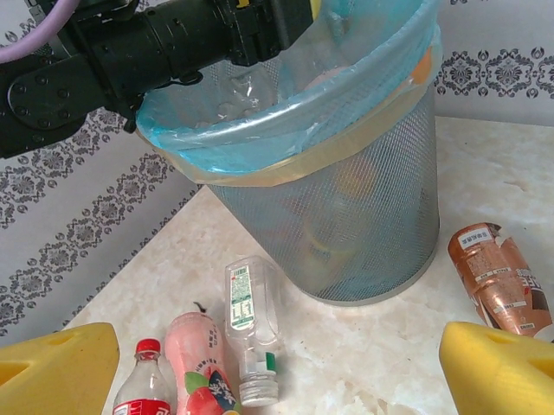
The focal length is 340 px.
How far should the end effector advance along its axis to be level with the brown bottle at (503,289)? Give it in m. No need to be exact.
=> 0.17 m
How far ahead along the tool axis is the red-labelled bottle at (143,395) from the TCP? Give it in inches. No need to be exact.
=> 7 in
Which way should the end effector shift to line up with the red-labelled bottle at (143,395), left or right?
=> left
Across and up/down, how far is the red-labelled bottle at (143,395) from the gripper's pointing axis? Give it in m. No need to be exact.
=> 0.15 m left, 0.28 m down
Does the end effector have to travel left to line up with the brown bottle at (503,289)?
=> no
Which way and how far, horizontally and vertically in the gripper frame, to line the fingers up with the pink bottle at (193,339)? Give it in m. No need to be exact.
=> 0.09 m left, 0.23 m down
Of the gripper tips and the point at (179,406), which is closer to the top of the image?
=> the gripper tips
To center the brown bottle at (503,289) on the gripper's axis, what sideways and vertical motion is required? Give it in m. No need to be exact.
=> 0.20 m right, 0.12 m down
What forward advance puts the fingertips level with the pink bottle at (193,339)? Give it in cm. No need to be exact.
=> 22 cm
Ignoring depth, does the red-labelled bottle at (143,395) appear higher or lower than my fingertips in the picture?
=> lower
